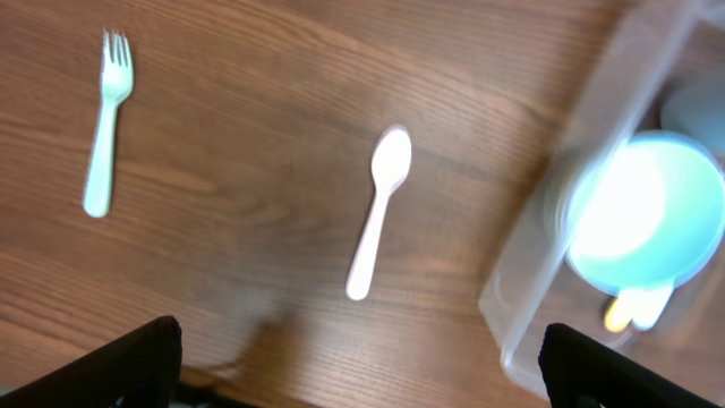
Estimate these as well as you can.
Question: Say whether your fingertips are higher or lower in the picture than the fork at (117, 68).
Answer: lower

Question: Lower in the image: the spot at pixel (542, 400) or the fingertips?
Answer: the spot at pixel (542, 400)

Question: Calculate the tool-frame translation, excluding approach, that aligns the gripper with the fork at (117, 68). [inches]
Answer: 8.2 inches to the left; 1.6 inches up

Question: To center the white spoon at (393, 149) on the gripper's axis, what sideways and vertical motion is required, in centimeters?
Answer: 2.6 centimeters to the right; 2.5 centimeters down

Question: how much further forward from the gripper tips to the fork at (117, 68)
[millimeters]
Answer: 254 millimeters

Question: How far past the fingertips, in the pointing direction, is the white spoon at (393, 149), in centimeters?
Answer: 23.8 centimeters

